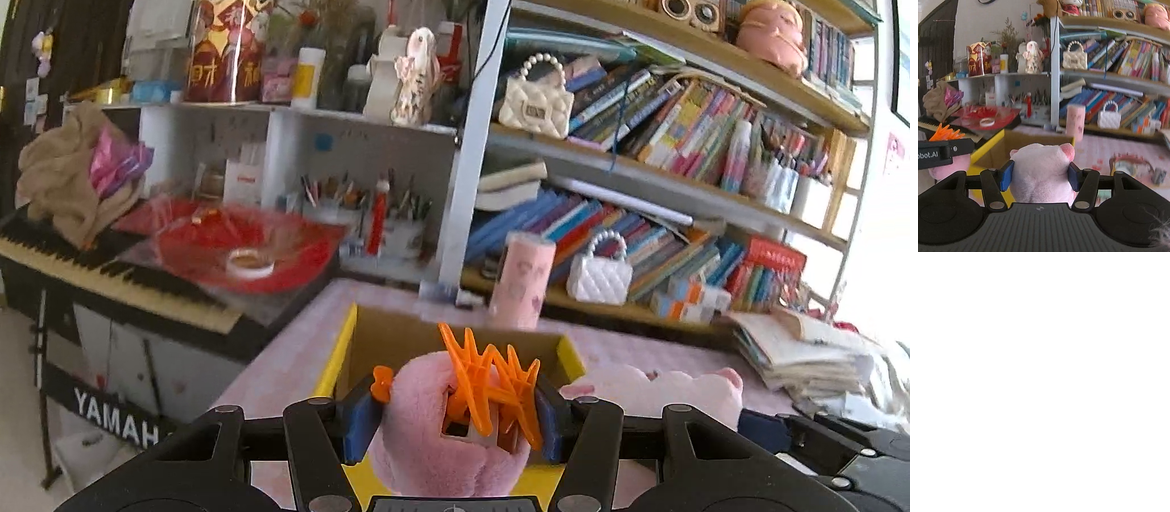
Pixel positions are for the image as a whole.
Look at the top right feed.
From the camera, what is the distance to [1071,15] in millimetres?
585

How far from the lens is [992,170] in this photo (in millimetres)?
95

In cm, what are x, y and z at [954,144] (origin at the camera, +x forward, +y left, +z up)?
(11.0, 7.8, -1.6)

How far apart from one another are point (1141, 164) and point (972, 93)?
1.33m

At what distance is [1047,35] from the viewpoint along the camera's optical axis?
0.82 m

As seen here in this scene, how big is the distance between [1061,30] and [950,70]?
1.33 m

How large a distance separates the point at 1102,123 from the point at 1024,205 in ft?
2.40

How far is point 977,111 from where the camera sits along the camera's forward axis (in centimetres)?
85.3

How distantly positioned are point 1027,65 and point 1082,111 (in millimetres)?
354

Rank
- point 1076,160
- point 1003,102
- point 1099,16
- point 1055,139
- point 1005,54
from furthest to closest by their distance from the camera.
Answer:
point 1003,102, point 1005,54, point 1099,16, point 1076,160, point 1055,139

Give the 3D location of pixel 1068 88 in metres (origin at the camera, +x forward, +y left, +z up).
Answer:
(0.759, -0.133, 0.204)

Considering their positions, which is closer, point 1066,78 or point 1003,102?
point 1066,78

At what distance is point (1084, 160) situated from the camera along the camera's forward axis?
1.714 ft

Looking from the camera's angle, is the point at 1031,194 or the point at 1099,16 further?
the point at 1099,16

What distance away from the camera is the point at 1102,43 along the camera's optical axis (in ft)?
2.06

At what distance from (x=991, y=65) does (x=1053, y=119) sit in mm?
576

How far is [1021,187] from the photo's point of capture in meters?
0.11

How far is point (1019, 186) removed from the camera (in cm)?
11.4

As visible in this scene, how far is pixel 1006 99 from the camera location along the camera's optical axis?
3.449ft

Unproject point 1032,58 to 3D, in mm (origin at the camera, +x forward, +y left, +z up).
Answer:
(698, 60, 354)

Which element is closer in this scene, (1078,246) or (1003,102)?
(1078,246)

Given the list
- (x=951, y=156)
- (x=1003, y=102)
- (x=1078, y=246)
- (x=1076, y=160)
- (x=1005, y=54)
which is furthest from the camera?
(x=1003, y=102)

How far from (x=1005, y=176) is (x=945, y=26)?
204.0 cm
